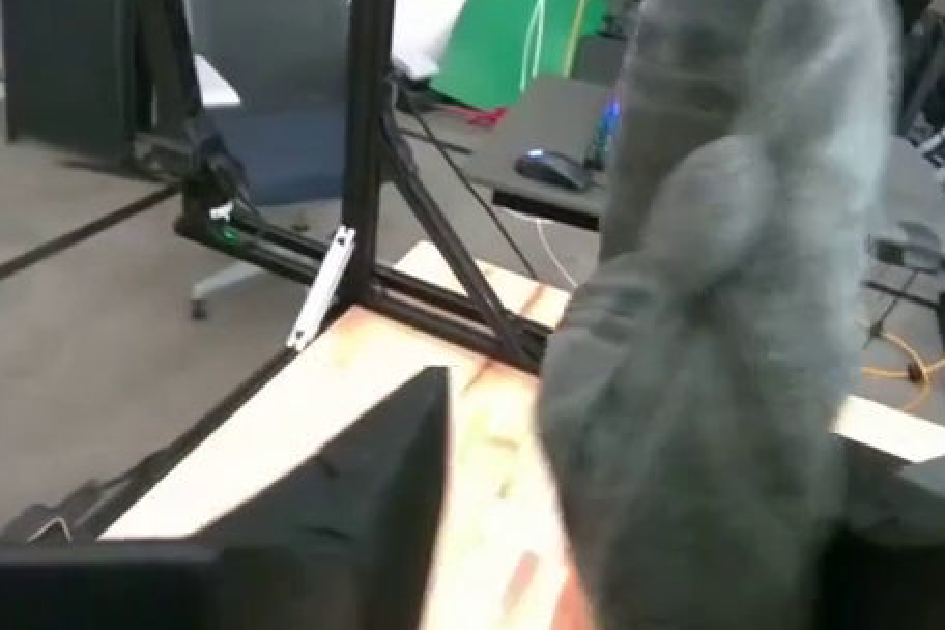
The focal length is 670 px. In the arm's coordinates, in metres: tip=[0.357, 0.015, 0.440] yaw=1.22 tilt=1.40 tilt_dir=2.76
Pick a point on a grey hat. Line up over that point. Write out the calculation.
Grey hat: at (738, 318)
Spot straight below the gripper: (566, 389)
Offset right in the picture ≈ 0.008 m
Offset up in the picture ≈ -0.027 m, after correcting for the viewing angle (in raw pixels, the point is above the landing spot)
Picture right, in the arm's axes = (cos(yaw), sin(yaw)) = (cos(1.22), sin(1.22)) = (0.344, 0.939)
Picture up, in the arm's axes = (-sin(yaw), cos(yaw)) = (-0.939, 0.344)
Move = offset right × picture right + offset up × picture up = 0.008 × (0.344, 0.939) + (-0.027) × (-0.939, 0.344) = (0.028, -0.002) m
New position = tip + move = (0.357, 0.015) + (0.028, -0.002) = (0.385, 0.013) m
Distance to move = √(0.028² + (-0.002)²) = 0.028 m
Lined up before moving (within 0.02 m)? 0.028 ≥ 0.02, so no
